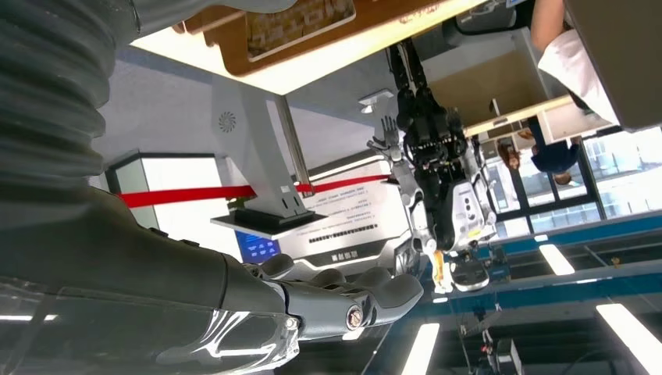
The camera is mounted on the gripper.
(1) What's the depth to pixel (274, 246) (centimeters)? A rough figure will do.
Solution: 855 cm
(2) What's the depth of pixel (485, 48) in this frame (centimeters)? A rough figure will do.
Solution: 271 cm
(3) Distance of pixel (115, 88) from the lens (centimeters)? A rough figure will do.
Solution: 201 cm
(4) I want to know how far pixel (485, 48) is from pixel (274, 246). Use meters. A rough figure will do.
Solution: 6.92 m
